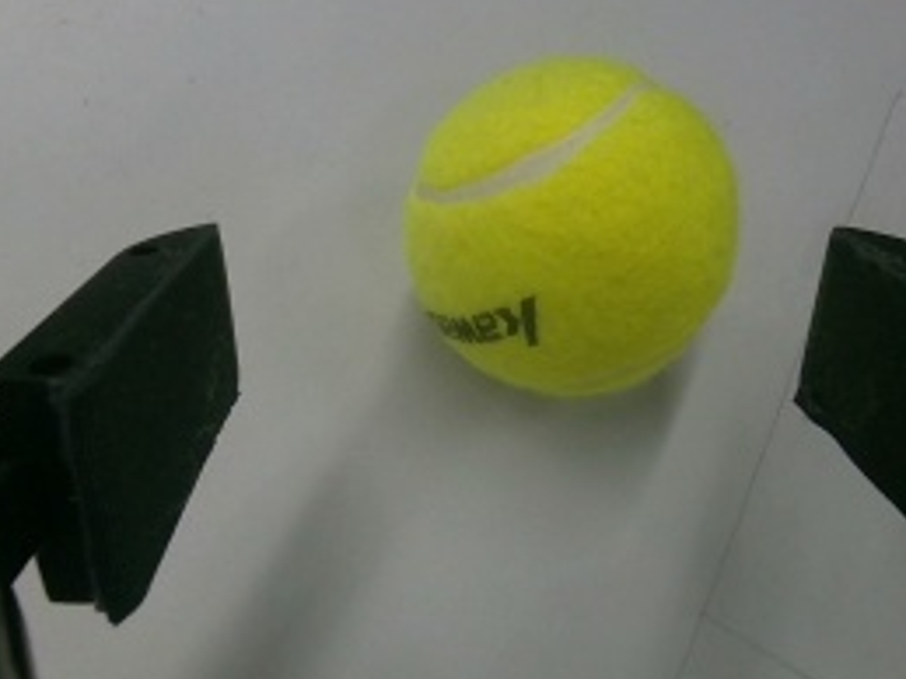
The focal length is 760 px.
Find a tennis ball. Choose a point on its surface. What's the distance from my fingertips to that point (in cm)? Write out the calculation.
Where the fingertips would meet: at (505, 303), depth ≈ 10.8 cm
Tennis ball: at (571, 204), depth ≈ 12.5 cm
Forward = object depth − fingertip depth = 12.5 − 10.8 = 1.7 cm
Right of the fingertips ≈ 1.2 cm
Down from the fingertips ≈ -1.7 cm
Straight-line distance = √(forward² + right² + down²) = √(1.7² + 1.2² + (-1.7)²) = 2.7 cm
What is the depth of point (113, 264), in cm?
9.1
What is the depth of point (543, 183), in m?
0.127
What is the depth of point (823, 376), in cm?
10.3
